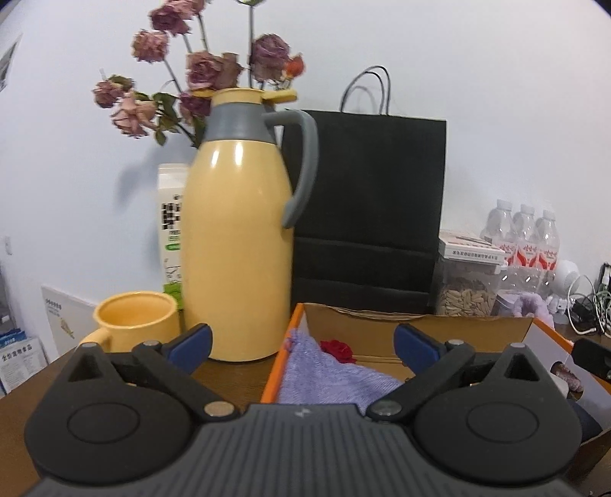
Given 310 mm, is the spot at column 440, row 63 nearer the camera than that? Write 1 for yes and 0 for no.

0

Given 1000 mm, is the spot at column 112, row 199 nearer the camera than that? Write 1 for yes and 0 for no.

1

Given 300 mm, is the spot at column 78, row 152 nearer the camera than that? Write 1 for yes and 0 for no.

0

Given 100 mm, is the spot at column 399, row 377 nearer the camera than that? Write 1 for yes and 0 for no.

0

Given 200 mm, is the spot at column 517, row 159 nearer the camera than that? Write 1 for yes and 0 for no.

0

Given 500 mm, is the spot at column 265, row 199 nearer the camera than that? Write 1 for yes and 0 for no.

1

